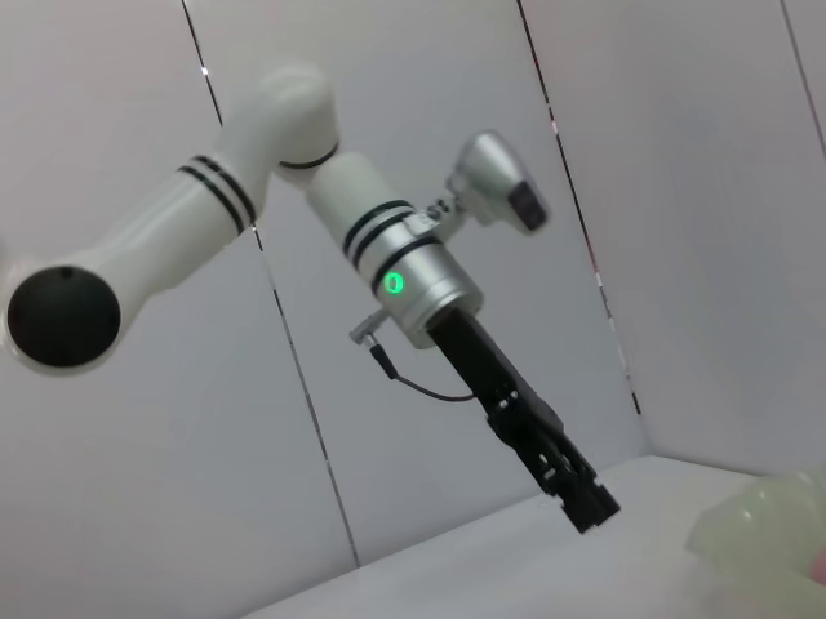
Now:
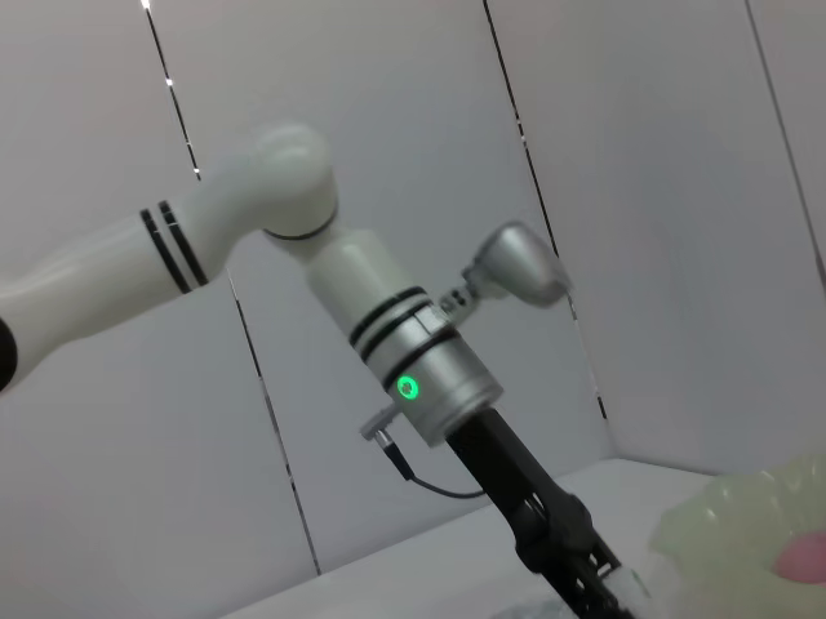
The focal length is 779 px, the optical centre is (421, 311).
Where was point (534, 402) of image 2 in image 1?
[569, 399]
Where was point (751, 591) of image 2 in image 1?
[787, 594]
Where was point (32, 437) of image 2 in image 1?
[84, 434]
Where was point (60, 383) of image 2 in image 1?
[109, 382]
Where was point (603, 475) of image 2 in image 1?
[638, 471]
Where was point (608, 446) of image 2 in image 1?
[643, 442]
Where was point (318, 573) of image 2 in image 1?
[357, 565]
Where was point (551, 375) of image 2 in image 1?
[586, 372]
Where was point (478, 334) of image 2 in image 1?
[512, 332]
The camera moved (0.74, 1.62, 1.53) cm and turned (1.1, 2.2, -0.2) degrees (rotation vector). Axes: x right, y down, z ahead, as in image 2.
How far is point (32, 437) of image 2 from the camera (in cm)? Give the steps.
In image 1: (84, 434)
Lens distortion: small
Corrected for the turn = (84, 434) rotated by (-1.1, -2.2, 0.2) degrees = (46, 450)
Shift in x = 46 - 32 = 14 px
Pixels from centre = 46 - 421 = -375 px
Depth = (focal length · move right - pixels from centre · move ahead) / shift = (779 · 0.74 - (-375) · 1.53) / 14 = (576.46 - (-573.75)) / 14 = 1150.21 / 14 = 82.2 cm
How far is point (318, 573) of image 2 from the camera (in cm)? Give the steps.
In image 1: (357, 565)
Lens distortion: small
Corrected for the turn = (357, 565) rotated by (-1.1, -2.2, 0.2) degrees = (325, 582)
Shift in y = 582 - 573 = 9 px, too small to triangulate
Estimated depth ≈ 90.2 cm
